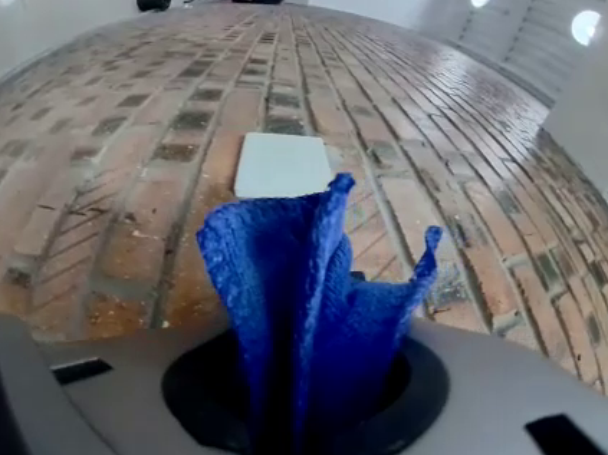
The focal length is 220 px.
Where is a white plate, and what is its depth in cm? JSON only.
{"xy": [283, 167], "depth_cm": 20.4}
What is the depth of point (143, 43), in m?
0.501
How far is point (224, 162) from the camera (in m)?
0.205
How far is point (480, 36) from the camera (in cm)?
316.0
